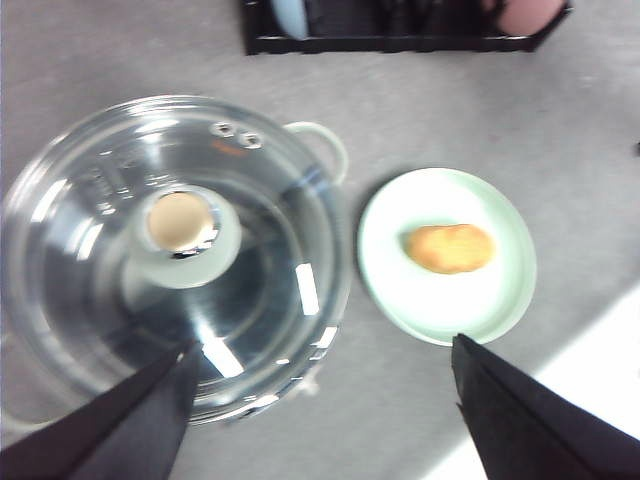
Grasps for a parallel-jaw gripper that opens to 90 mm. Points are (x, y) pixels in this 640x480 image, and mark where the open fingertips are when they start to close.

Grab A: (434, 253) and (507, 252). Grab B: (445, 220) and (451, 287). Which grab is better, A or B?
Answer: B

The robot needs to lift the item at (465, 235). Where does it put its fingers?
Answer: [[445, 222], [449, 285]]

